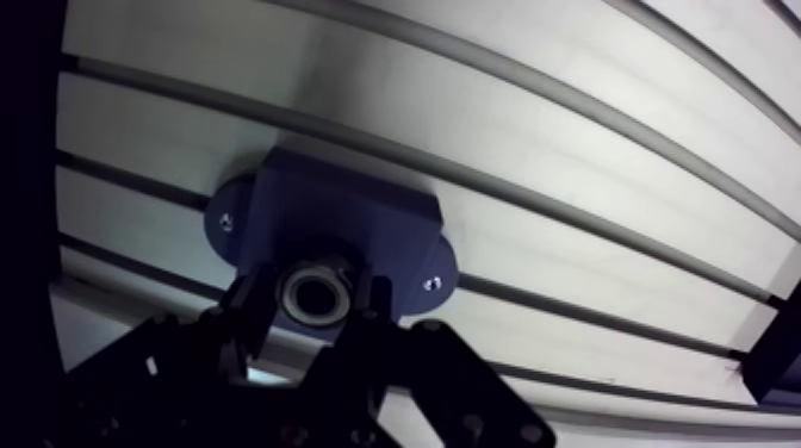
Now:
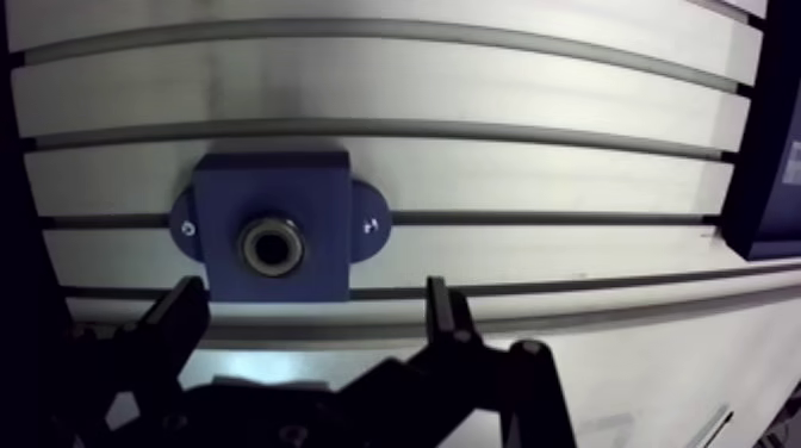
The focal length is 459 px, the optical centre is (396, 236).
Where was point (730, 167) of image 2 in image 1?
[774, 312]
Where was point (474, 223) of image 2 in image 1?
[535, 306]
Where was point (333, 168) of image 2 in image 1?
[423, 217]
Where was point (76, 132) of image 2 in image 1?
[129, 68]
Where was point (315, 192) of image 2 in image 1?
[396, 236]
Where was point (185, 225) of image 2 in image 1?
[224, 218]
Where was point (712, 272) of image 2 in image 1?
[719, 402]
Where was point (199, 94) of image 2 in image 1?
[292, 76]
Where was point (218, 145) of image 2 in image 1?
[292, 141]
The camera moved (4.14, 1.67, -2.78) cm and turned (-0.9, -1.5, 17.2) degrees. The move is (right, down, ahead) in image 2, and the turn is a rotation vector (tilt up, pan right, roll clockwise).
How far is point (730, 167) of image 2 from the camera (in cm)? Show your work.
Same point in image 1: (774, 312)
Lens distortion: too large to triangulate
Estimated depth ~ 26.0 cm
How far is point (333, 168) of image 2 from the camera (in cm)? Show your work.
Same point in image 1: (423, 217)
Lens distortion: small
Corrected for the turn = (423, 217) rotated by (0.9, 1.5, -17.2) degrees = (427, 201)
Disparity in x = 427 - 333 = 94 px
Pixels from centre = 427 - 396 = 31 px
Depth = (focal length * move right - pixels from centre * move ahead) / disparity = (459 * 4.14 - 31 * (-2.78)) / 94 = (1900.26 - (-86.18)) / 94 = 1986.44 / 94 = 21.1 cm
